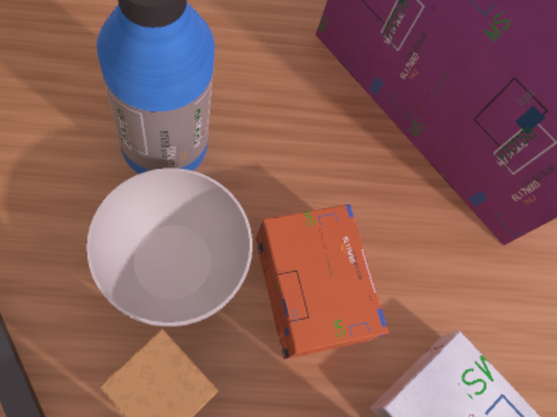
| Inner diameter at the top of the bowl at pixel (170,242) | 3 in |
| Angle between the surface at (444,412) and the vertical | 90° |
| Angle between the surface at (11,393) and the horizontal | 0° |
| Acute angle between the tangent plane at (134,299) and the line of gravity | 38° |
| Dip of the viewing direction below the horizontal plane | 67° |
